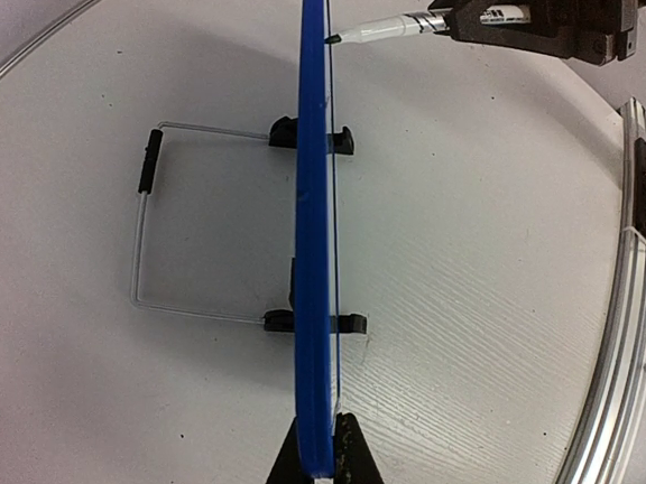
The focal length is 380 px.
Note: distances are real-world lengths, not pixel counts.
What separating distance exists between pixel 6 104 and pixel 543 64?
710 millimetres

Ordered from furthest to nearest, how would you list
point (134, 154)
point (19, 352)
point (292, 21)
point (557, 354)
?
point (292, 21) → point (557, 354) → point (134, 154) → point (19, 352)

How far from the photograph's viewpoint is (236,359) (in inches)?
10.23

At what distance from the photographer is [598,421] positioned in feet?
0.96

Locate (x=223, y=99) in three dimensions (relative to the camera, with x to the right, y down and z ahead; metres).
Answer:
(-0.093, -0.133, 0.331)

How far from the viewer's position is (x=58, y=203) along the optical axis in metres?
0.27

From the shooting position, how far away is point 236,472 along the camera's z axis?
0.23m

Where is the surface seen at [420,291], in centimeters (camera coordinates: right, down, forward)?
(8.0, 4.1, 30.7)

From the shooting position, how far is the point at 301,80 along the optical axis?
0.247ft

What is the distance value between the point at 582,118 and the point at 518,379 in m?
0.41

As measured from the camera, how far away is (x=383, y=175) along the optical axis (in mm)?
338

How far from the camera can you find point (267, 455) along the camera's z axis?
9.47 inches

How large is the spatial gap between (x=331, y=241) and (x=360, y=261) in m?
0.03

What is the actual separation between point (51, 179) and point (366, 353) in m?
0.30

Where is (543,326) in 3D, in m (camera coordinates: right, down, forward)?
(0.214, 0.084, 0.323)

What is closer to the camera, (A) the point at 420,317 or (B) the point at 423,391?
(B) the point at 423,391

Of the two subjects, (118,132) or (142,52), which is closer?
(118,132)

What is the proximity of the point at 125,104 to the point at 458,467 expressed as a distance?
0.43 metres

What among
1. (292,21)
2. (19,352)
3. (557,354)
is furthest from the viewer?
(292,21)

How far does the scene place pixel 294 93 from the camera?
0.35 meters

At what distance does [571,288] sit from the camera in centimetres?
34.7

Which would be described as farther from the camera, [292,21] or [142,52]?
[292,21]

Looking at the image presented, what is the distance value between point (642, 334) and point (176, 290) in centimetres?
50.4
